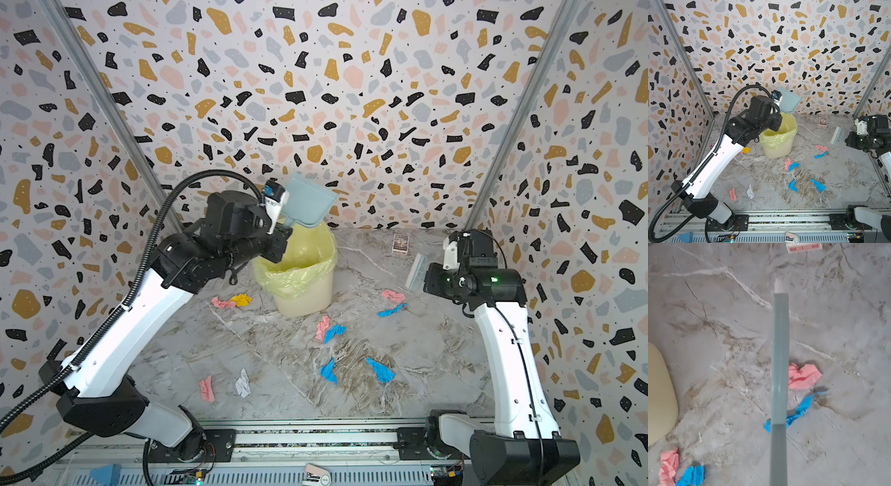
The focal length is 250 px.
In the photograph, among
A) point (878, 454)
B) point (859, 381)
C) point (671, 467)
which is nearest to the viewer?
point (878, 454)

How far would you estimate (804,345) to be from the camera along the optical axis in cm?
39.7

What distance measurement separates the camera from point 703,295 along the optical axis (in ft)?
1.602

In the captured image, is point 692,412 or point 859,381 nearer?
point 859,381

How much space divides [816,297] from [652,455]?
38.4 centimetres

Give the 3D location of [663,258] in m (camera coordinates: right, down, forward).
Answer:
(-0.217, -0.200, 0.546)

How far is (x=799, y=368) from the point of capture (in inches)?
15.18

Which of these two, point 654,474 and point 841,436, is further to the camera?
point 654,474

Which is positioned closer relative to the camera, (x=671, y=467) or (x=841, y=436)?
(x=841, y=436)

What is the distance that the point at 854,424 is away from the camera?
0.341m

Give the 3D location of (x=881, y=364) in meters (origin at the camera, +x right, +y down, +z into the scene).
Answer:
(0.162, 0.001, 0.351)

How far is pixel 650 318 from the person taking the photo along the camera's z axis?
1.703 ft

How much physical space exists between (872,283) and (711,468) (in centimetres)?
37.3

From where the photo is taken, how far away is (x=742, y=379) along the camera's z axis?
1.367 ft

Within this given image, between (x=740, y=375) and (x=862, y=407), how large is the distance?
20.1 cm

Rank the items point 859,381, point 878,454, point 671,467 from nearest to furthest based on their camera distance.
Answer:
point 878,454 → point 859,381 → point 671,467

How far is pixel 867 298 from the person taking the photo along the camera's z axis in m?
0.383

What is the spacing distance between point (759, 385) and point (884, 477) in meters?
0.223

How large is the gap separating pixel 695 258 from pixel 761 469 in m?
0.397

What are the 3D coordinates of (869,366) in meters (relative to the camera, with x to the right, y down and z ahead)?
(0.145, 0.005, 0.356)

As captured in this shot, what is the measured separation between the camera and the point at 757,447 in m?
0.378

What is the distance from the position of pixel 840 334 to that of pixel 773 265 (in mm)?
170

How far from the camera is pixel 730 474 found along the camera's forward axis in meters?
0.381
